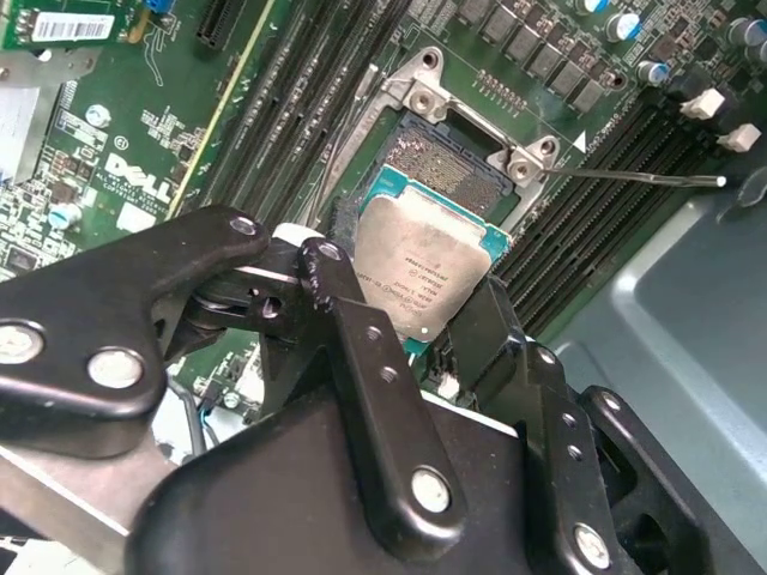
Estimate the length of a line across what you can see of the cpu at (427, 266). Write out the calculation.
True size ≈ 4.4 cm
Edge pixels: (361, 210), (467, 300)
Size in the image = √((467 − 361)² + (300 − 210)²) = 139 px
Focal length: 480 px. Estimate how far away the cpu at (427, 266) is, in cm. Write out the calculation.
Distance = focal length × true size ÷ size in the image = 480 × 4.4 ÷ 139 = 15.2 cm
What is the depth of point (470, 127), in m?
0.18
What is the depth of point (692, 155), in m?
0.18
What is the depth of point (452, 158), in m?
0.18
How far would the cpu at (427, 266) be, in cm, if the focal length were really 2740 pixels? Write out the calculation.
Distance = focal length × true size ÷ size in the image = 2740 × 4.4 ÷ 139 = 86.7 cm
